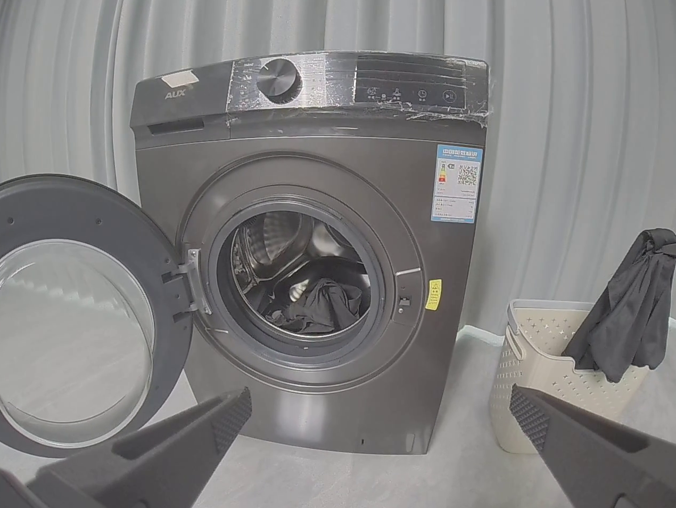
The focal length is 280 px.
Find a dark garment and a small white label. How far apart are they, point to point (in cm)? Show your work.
Dark garment: at (625, 328), depth ≈ 36.0 cm
Small white label: at (458, 166), depth ≈ 38.1 cm
Gap in the image plane ≈ 39.7 cm
Depth gap = 38.1 - 36.0 = 2.1 cm
Straight-line distance = sqrt(gap in the image plane^2 + depth gap^2) = sqrt(39.7^2 + 2.1^2) = 39.8 cm
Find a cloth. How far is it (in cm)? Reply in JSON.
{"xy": [330, 305], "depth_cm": 66.8}
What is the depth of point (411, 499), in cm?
51.3
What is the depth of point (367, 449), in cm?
61.0
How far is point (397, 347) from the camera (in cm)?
49.7
